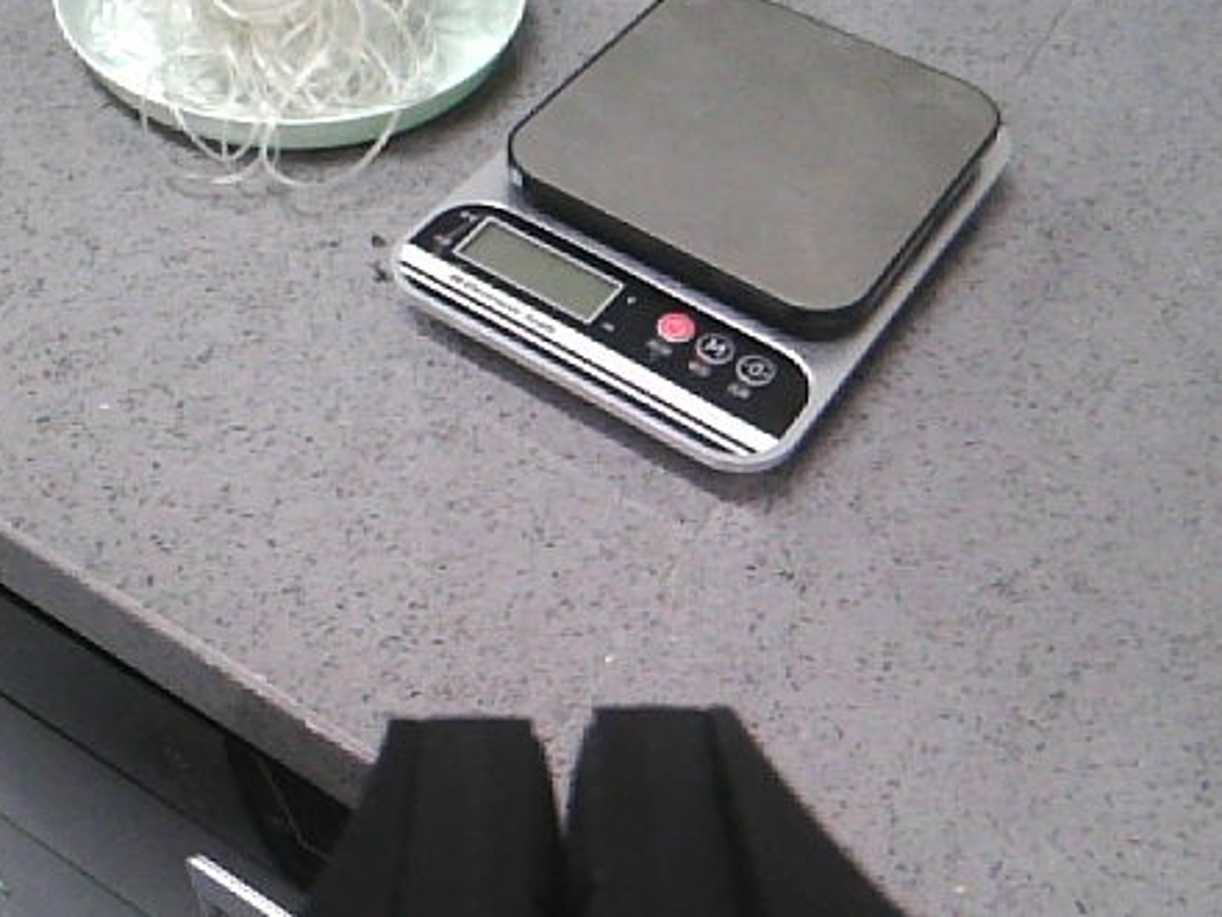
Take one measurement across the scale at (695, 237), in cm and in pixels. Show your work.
Actual size: about 14.2 cm
Edges: (557, 92), (882, 334)
Size in the image = sqrt((882 - 557)^2 + (334 - 92)^2) = 405 px
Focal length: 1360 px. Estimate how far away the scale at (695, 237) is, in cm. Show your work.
Distance from the camera = focal length * actual size / size in the image = 1360 * 14.2 / 405 = 47.7 cm
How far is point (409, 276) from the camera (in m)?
0.442
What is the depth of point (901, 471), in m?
0.429
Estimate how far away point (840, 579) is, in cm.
40.1
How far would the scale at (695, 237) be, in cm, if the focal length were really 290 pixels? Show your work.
Distance from the camera = focal length * actual size / size in the image = 290 * 14.2 / 405 = 10.2 cm
